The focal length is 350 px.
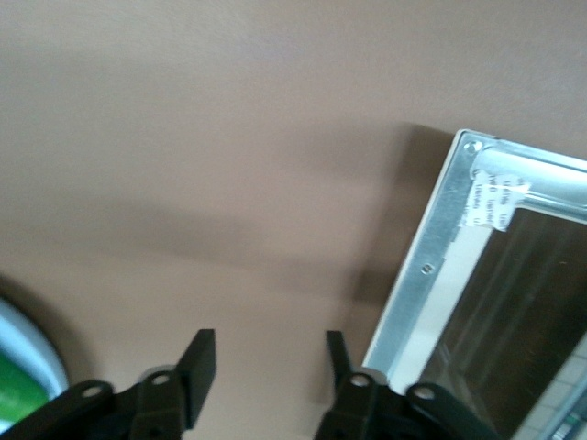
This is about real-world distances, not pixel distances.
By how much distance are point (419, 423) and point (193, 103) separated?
0.204 meters

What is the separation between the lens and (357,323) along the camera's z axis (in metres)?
0.279

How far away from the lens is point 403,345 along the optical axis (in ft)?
0.807

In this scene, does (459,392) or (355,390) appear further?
(459,392)

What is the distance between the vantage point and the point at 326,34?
8.00 inches

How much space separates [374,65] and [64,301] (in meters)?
0.289

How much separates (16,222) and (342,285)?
0.244 metres

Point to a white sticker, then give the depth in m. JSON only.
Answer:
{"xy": [495, 203], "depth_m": 0.204}

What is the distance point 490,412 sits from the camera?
12.21 inches

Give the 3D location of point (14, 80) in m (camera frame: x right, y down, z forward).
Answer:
(-0.177, -0.088, 0.219)

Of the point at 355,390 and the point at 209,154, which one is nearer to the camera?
the point at 355,390

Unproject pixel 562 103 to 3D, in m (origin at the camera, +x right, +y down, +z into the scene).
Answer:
(0.162, -0.072, 0.213)

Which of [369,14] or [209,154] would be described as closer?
[369,14]

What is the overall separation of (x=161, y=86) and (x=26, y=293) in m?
0.203

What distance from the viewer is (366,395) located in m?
0.097

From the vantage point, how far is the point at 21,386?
0.288 metres

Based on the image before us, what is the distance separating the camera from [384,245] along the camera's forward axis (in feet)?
0.832

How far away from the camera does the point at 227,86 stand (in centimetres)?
21.6
